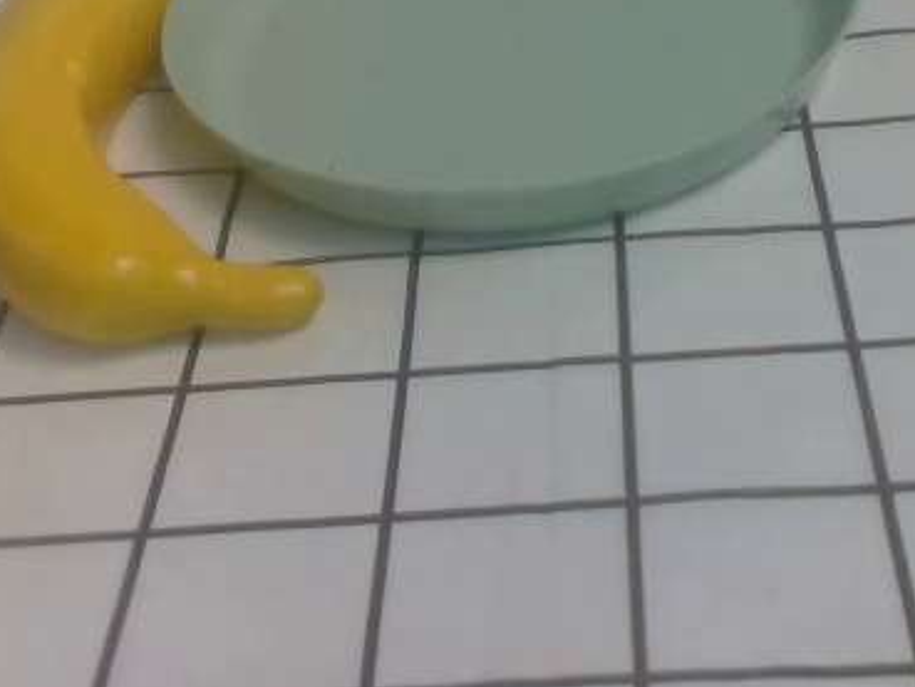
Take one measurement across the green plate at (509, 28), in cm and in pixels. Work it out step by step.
Actual size ~ 18.4 cm
Opposite edges: (164, 50), (852, 7)
Size in the image = sqrt((852 - 164)**2 + (50 - 7)**2) = 689 px
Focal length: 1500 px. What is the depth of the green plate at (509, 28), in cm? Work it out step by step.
Depth = focal length * actual size / size in the image = 1500 * 18.4 / 689 = 40.1 cm
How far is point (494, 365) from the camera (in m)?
0.331
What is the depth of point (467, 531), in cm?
29.5
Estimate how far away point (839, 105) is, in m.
0.397
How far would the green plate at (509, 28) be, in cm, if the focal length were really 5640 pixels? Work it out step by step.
Depth = focal length * actual size / size in the image = 5640 * 18.4 / 689 = 150.6 cm
